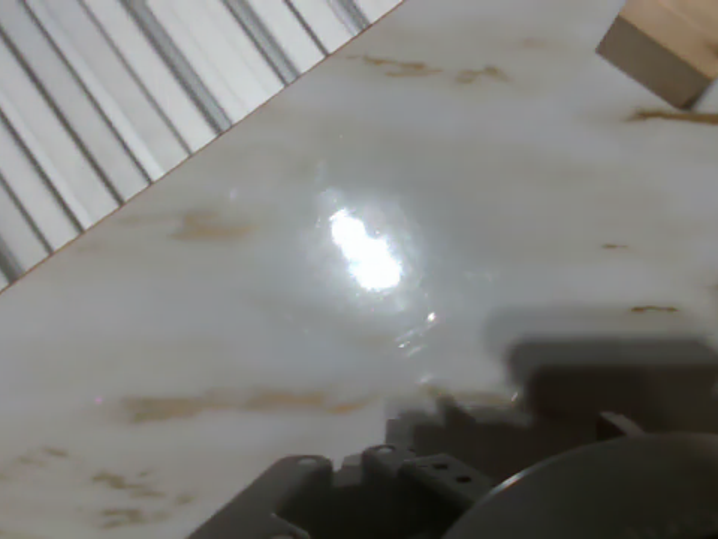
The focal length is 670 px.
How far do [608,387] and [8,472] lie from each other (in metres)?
0.311

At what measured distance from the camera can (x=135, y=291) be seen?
0.360 meters

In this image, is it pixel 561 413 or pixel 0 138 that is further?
pixel 0 138

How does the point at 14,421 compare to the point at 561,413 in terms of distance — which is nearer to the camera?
the point at 561,413

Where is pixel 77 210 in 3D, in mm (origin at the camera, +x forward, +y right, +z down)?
(369, -150, -31)

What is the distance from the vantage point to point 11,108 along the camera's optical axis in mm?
375

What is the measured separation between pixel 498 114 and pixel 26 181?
0.831 feet

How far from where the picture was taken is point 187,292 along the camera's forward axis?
35.7 cm

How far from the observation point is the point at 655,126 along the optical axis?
337 mm

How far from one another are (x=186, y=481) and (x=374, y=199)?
17.4 centimetres

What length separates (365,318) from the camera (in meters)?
0.347

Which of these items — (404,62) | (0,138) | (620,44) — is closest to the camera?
(620,44)

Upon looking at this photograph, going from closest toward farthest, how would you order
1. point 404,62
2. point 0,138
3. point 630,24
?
point 630,24 < point 404,62 < point 0,138

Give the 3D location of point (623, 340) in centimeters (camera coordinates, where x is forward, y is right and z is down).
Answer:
(33.3, 13.2, 3.6)

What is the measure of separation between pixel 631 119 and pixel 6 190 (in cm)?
33.0

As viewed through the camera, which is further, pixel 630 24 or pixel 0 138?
pixel 0 138

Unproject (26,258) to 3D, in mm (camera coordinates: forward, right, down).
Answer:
(370, -177, -6)

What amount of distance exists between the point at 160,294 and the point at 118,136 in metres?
0.087

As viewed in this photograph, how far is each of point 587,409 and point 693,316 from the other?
0.230ft

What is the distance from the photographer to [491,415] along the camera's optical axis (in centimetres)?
33.8

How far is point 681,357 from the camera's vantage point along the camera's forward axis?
33.0 centimetres

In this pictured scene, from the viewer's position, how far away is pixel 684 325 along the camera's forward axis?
331 millimetres

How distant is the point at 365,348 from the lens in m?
0.346
